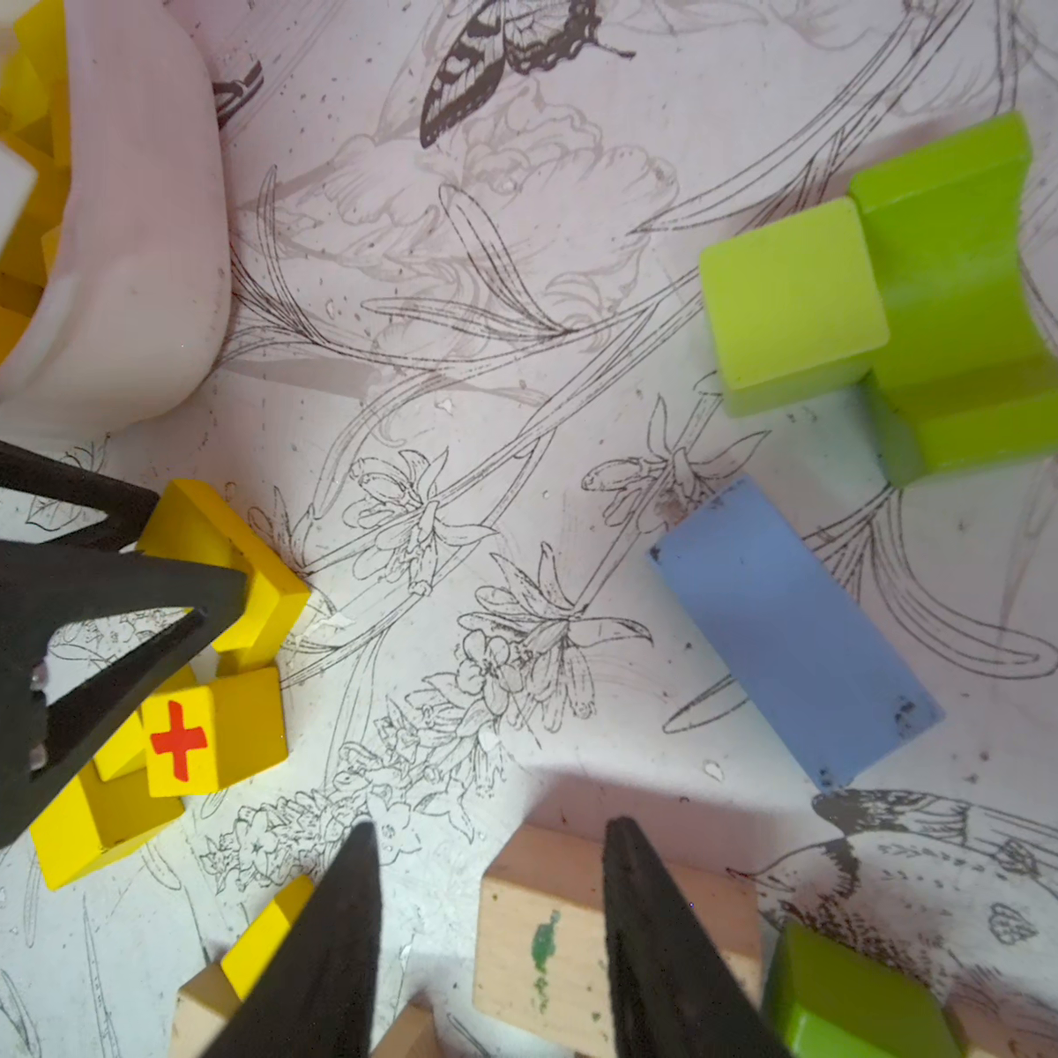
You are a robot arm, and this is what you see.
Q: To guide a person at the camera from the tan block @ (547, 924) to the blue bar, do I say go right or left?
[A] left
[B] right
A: [B]
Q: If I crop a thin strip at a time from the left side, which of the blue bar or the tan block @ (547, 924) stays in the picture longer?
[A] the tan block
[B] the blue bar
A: [B]
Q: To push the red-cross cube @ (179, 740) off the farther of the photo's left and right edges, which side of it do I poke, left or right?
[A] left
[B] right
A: [A]
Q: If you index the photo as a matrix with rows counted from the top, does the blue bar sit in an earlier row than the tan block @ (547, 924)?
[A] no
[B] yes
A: [B]
